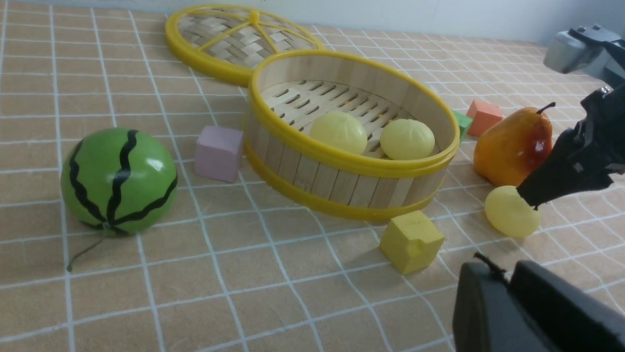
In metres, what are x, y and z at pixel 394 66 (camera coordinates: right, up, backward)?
(0.133, 0.177, -0.752)

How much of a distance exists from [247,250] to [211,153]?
9.7cm

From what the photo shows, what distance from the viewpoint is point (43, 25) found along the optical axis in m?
0.570

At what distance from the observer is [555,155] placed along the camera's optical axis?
0.393 m

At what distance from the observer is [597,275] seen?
0.444m

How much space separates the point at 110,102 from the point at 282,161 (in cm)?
19.9

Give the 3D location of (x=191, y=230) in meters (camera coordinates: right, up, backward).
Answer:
(-0.096, -0.043, -0.372)

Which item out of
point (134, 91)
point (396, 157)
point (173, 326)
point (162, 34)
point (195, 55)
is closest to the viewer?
point (173, 326)

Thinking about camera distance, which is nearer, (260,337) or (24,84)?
(260,337)

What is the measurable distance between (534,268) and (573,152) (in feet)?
1.023

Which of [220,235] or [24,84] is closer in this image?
[220,235]

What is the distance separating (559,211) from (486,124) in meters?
0.146

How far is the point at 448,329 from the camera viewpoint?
352 millimetres

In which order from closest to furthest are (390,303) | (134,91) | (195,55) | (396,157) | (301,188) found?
(390,303) → (301,188) → (396,157) → (134,91) → (195,55)

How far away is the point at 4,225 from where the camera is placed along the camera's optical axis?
334mm

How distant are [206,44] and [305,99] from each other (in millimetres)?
152

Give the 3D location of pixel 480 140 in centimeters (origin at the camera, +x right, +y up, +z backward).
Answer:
(19.5, 4.1, -53.7)

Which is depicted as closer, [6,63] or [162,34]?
[6,63]

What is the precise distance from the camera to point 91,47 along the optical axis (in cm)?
55.6

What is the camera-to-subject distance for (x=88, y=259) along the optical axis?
329 millimetres

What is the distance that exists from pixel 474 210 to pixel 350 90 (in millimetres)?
209

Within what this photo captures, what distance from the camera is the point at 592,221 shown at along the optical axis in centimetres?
52.0

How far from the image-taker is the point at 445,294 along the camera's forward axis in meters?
0.379
